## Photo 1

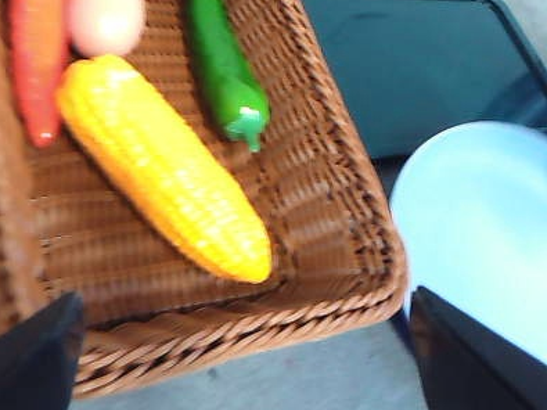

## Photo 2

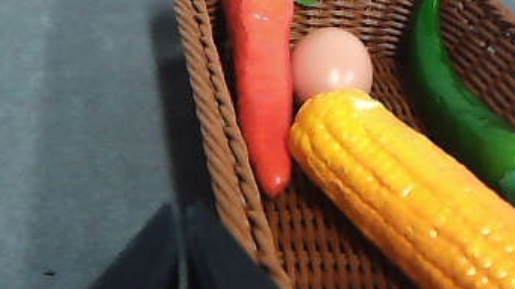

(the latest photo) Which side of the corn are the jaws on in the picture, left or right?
left
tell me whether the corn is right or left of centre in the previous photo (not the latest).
left
